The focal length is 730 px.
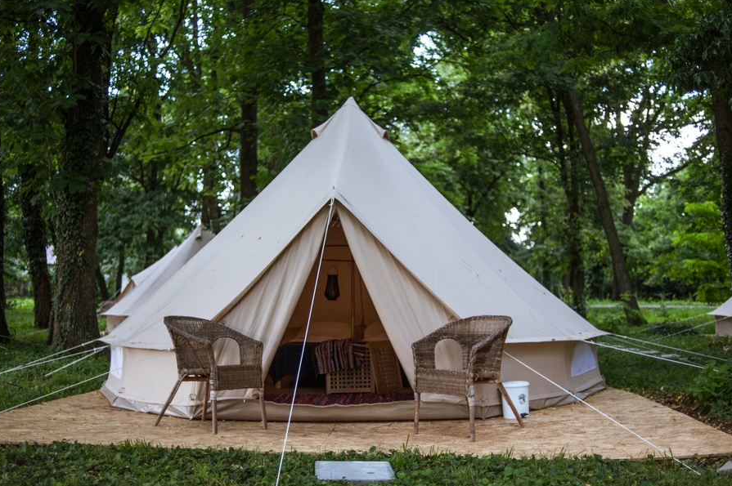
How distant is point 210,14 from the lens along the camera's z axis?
12456 mm

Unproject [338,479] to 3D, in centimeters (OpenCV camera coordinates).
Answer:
(-15, 123, 380)

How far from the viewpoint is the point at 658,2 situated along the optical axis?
348 inches

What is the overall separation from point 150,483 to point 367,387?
3.42 metres

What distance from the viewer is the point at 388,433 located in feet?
17.1

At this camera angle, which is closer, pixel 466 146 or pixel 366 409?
pixel 366 409

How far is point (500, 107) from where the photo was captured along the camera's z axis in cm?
1394

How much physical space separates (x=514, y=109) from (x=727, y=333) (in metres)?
6.50

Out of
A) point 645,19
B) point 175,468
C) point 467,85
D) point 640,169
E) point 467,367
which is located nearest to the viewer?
point 175,468

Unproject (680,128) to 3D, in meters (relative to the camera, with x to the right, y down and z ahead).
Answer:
(8.06, -2.94, 18.81)

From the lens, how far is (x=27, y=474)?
372 cm

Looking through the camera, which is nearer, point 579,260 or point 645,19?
point 645,19

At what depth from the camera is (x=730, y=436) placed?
4610mm

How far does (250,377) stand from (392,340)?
1145mm

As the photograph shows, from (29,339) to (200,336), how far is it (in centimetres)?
748

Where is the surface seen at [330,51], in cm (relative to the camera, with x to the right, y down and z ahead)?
(-48, -262, 998)

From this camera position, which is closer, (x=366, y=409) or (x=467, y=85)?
(x=366, y=409)

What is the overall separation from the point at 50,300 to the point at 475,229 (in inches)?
363

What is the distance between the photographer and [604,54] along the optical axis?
929 centimetres

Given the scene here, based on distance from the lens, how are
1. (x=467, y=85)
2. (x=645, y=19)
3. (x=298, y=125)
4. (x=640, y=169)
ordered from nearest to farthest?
(x=645, y=19)
(x=298, y=125)
(x=467, y=85)
(x=640, y=169)

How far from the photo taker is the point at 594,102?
13.5 meters

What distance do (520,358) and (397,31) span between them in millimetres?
5841

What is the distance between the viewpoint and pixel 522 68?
12569 millimetres
